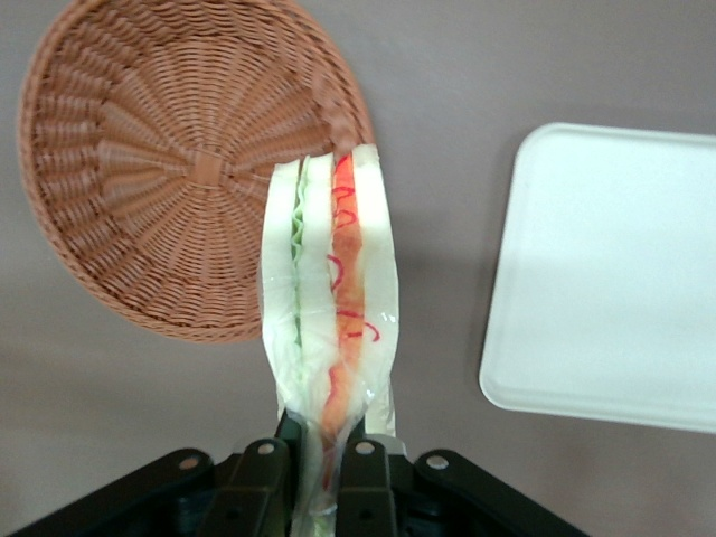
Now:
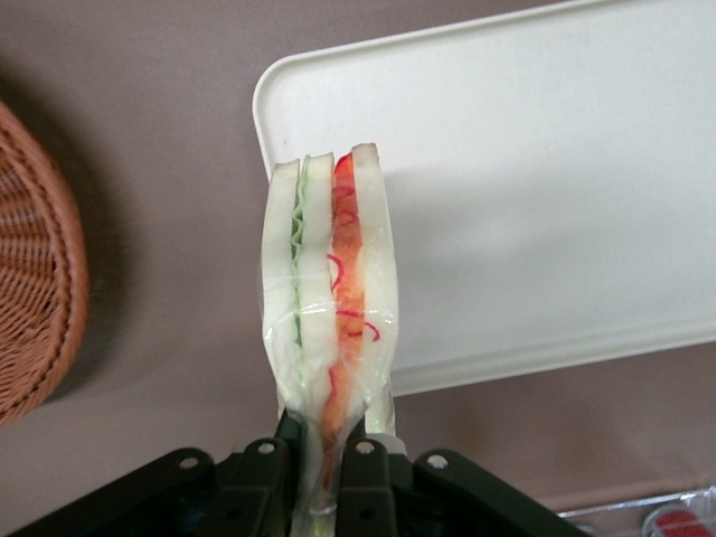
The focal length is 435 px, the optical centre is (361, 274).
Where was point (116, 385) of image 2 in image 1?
hidden
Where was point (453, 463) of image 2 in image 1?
on the gripper
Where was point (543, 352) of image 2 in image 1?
[664, 411]
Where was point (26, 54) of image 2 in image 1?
[361, 65]
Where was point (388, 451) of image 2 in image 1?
on the gripper
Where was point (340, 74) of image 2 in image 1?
[589, 147]
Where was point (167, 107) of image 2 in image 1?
[447, 132]
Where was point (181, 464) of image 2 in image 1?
on the gripper
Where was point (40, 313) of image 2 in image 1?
hidden
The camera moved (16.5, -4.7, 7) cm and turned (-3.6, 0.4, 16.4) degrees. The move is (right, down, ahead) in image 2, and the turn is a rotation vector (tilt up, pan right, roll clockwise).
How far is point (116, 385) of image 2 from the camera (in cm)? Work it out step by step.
Match in image 1: hidden, so can't triangulate
Depth ≈ 36.6 cm
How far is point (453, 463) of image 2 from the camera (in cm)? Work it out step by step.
Match in image 1: it moves with the camera, so can't triangulate
Depth ≈ 10.7 cm
